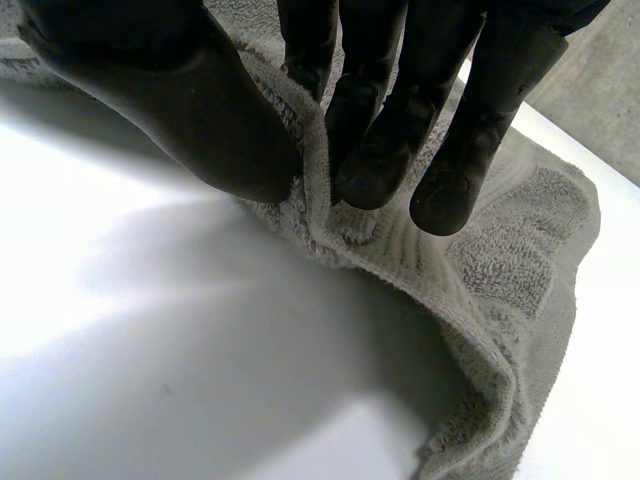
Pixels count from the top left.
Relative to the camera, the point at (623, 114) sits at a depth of 534 millimetres.
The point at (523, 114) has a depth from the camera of 566 millimetres.
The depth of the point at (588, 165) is 524 millimetres.
